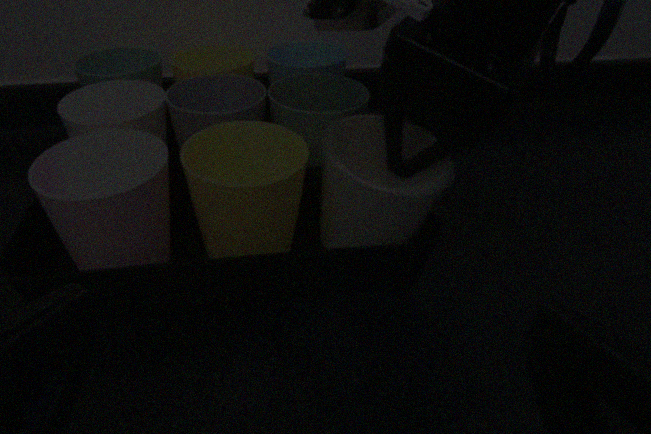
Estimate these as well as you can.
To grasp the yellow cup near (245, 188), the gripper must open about 6.4 centimeters.
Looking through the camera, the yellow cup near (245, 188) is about 24.2 centimeters away.
